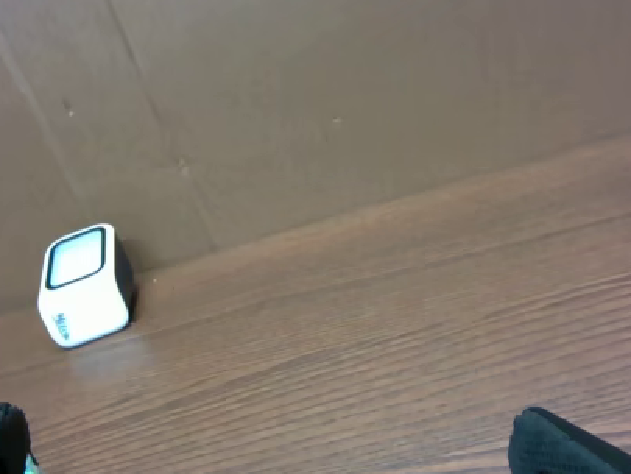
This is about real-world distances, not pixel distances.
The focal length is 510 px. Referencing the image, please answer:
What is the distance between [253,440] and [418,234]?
0.28 metres

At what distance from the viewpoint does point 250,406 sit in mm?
378

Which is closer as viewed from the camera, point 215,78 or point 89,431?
point 89,431

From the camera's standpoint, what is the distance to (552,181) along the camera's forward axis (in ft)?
1.82

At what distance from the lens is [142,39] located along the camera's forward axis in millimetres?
547

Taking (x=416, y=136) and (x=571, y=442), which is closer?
(x=571, y=442)

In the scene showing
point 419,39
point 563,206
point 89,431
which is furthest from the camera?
point 419,39

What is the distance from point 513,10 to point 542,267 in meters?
0.28

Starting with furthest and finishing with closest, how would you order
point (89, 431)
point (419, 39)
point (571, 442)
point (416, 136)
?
point (416, 136) > point (419, 39) > point (89, 431) > point (571, 442)

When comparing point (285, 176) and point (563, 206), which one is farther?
point (285, 176)

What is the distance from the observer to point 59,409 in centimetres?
44.2

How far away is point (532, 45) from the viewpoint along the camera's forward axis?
55.9cm

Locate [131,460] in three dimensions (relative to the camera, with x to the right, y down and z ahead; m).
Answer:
(-0.136, 0.166, 0.359)

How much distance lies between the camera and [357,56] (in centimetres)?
56.1

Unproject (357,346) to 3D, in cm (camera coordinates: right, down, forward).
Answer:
(3.3, 8.8, 40.7)

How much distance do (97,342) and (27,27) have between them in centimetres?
35.9

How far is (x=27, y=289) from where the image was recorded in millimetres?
687

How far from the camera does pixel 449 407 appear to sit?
1.077 feet

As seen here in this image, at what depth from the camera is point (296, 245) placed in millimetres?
603

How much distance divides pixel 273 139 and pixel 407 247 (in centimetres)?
20.4

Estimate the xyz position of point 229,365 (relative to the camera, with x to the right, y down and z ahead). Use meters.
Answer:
(-0.074, 0.111, 0.429)

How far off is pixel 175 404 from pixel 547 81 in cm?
50.8

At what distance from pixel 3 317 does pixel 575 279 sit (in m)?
0.70
